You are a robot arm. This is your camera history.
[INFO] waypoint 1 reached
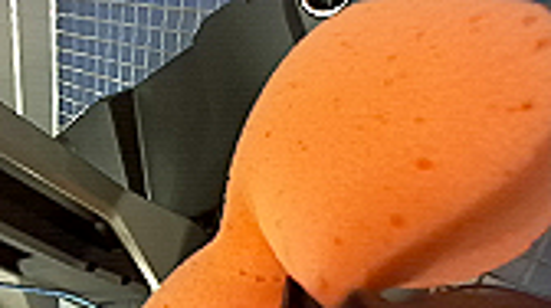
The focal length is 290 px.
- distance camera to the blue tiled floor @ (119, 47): 78.5 cm
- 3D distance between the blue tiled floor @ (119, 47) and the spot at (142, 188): 52.8 cm
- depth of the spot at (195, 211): 40.7 cm
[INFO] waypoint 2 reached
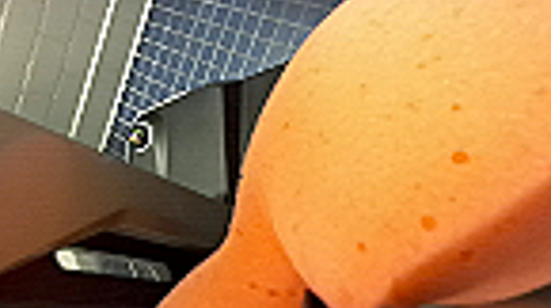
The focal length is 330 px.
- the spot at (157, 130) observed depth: 58.1 cm
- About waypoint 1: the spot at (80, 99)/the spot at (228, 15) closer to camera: the spot at (228, 15)
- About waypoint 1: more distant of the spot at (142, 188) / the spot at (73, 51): the spot at (73, 51)
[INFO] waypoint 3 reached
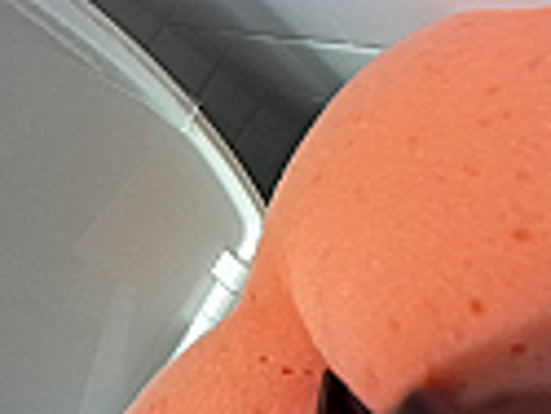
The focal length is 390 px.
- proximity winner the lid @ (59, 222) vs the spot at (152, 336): the lid @ (59, 222)
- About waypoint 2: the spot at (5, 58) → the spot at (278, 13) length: 66.8 cm
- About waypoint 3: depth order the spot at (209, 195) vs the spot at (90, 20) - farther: the spot at (209, 195)
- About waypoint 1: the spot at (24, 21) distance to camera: 83.3 cm
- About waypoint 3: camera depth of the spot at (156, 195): 24.4 cm
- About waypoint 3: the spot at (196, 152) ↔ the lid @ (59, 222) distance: 8.7 cm
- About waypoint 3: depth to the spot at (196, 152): 24.3 cm
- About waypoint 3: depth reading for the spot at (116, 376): 26.6 cm
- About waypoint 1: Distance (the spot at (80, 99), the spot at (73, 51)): 14.9 cm
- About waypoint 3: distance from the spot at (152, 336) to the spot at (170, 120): 14.7 cm
